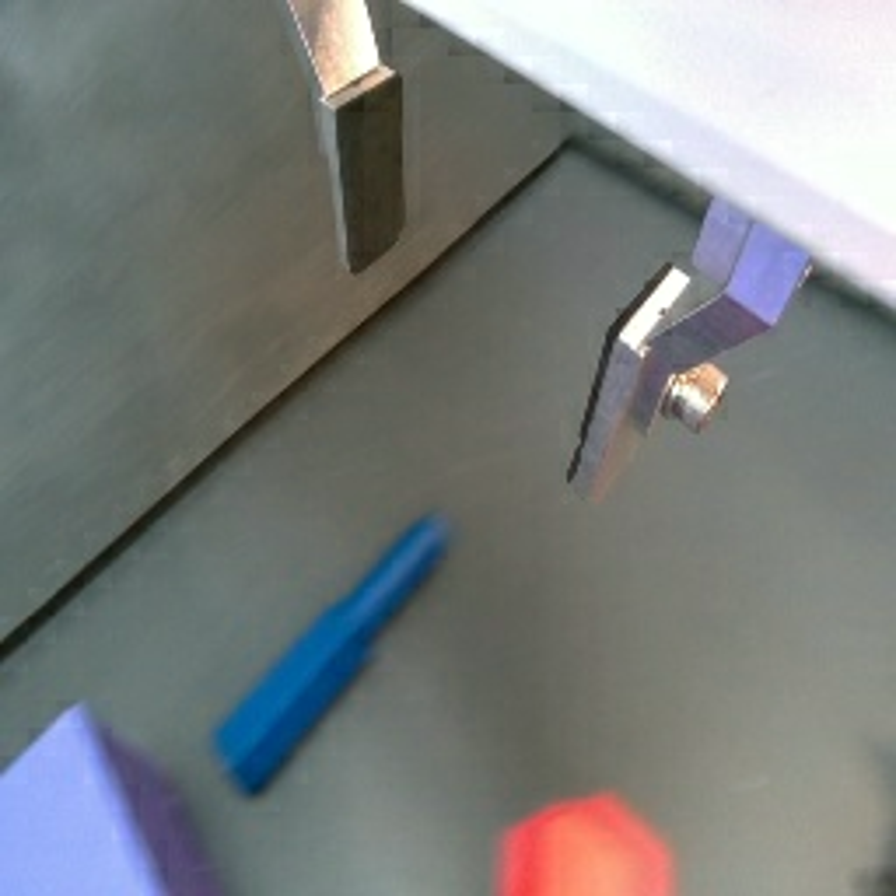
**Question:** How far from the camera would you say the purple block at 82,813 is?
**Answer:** 5.6 in

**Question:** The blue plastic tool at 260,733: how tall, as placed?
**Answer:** 0.8 in

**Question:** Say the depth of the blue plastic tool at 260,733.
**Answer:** 7.2 in

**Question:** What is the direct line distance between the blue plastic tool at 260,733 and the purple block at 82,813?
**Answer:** 2.1 in

